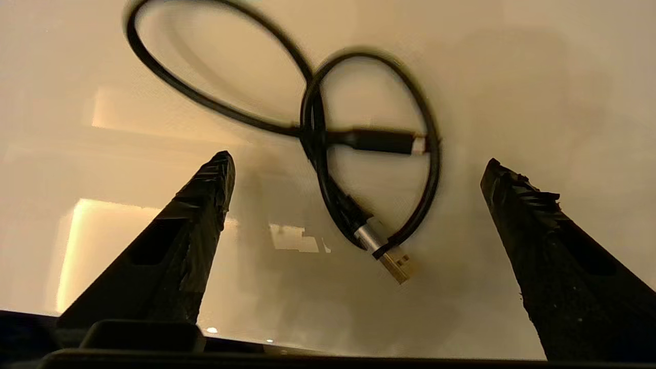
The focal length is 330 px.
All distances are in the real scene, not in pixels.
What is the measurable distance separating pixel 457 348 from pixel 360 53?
133 millimetres

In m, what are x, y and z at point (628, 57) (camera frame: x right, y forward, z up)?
(0.137, 0.150, 0.059)

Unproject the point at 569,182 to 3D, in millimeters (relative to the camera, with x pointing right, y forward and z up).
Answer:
(104, 143, 1)

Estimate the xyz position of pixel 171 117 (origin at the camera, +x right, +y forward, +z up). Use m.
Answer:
(-0.071, 0.148, 0.031)

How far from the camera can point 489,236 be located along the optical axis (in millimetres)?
140

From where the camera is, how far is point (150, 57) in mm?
146

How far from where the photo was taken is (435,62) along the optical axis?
151 millimetres

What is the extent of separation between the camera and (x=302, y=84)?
15.0cm

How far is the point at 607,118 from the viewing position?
5.77 inches

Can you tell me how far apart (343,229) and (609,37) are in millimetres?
152

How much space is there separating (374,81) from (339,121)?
0.080ft

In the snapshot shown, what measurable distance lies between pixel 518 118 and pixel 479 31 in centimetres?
4.5

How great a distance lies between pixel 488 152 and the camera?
5.70 inches

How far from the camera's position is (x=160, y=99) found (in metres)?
0.149

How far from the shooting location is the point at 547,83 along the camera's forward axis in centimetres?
14.9

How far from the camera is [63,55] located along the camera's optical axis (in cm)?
15.2

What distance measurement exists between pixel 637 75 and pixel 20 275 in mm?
285

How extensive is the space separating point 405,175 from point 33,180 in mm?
163
